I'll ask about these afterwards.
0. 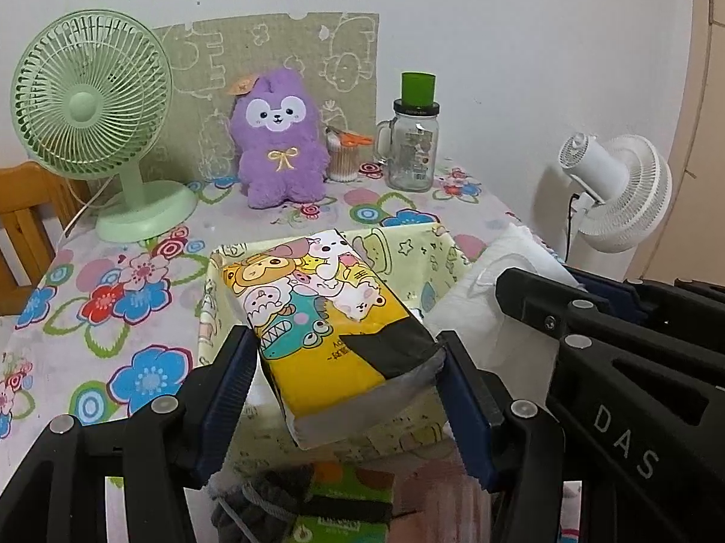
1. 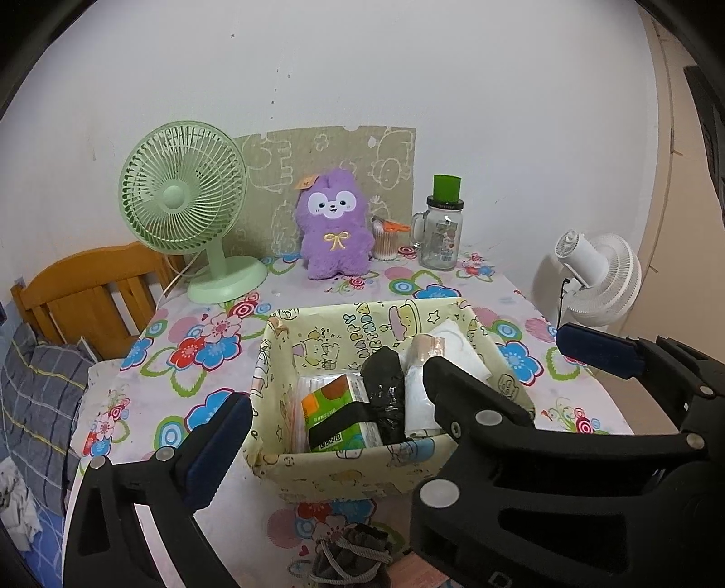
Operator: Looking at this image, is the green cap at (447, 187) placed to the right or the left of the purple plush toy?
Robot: right
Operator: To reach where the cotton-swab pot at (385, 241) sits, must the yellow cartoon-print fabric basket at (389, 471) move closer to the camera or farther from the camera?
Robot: farther
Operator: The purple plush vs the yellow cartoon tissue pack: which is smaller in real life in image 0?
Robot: yellow cartoon tissue pack
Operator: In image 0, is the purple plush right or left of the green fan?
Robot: right
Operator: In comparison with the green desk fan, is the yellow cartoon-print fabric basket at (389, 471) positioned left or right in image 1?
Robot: right
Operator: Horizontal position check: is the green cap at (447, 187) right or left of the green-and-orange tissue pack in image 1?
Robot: right
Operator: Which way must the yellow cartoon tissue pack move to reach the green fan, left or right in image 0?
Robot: left
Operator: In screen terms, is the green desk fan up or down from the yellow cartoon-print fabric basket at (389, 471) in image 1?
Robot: up
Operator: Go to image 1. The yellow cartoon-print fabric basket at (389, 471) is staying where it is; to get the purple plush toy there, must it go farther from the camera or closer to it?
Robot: closer
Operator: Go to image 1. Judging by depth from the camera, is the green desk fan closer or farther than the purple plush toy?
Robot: closer
